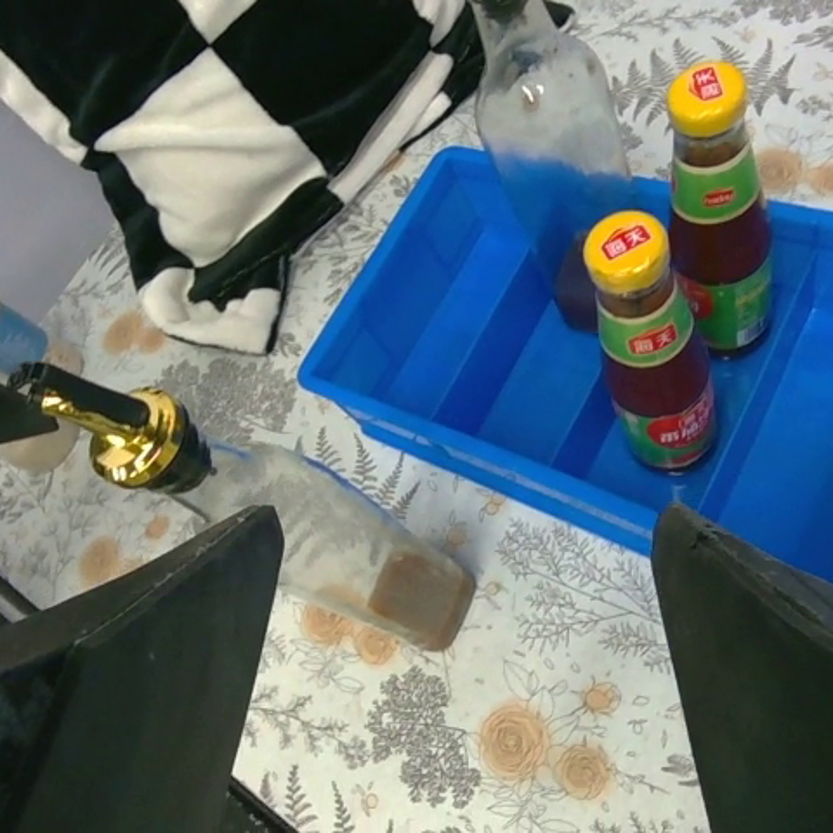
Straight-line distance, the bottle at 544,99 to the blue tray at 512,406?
21.4 centimetres.
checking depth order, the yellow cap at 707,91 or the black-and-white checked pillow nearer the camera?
The yellow cap.
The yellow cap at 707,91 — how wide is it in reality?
3.0 centimetres.
